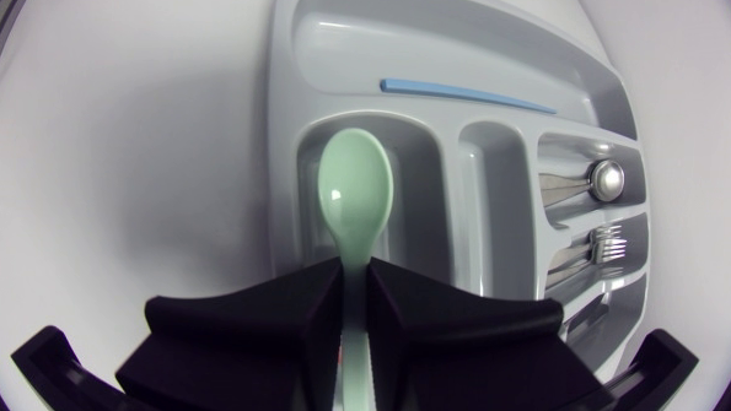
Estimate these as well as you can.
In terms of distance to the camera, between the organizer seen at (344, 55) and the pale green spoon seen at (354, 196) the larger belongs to the organizer.
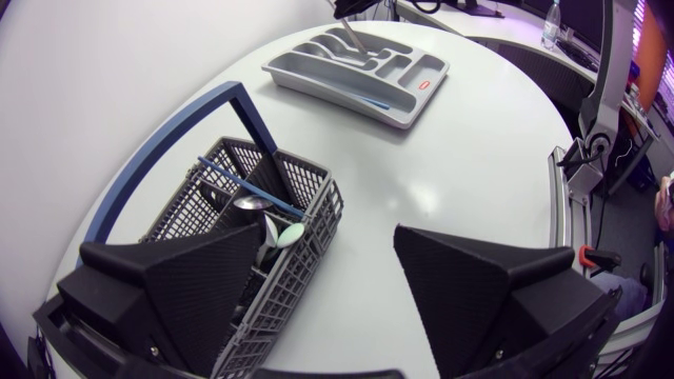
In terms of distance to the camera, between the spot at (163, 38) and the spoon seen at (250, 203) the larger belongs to the spot at (163, 38).
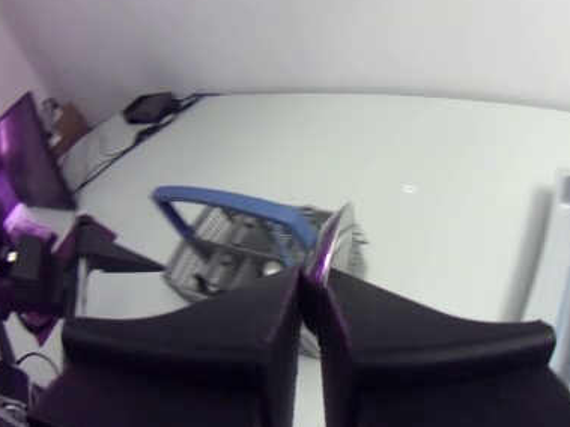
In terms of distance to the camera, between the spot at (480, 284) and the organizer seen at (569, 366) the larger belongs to the spot at (480, 284).
